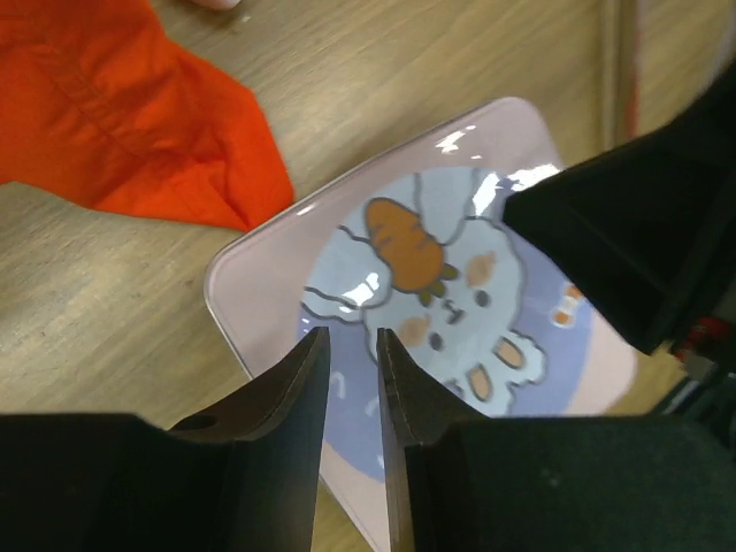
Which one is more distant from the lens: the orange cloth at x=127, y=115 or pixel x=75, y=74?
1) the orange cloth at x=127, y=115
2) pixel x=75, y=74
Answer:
1) the orange cloth at x=127, y=115
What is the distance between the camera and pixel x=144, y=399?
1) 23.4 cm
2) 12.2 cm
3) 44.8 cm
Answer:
1) 23.4 cm
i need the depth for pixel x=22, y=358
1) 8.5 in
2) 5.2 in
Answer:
1) 8.5 in
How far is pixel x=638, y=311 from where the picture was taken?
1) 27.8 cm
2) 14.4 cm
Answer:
2) 14.4 cm
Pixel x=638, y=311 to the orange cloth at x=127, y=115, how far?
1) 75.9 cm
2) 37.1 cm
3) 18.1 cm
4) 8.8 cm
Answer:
3) 18.1 cm
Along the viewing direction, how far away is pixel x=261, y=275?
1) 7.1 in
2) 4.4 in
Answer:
1) 7.1 in
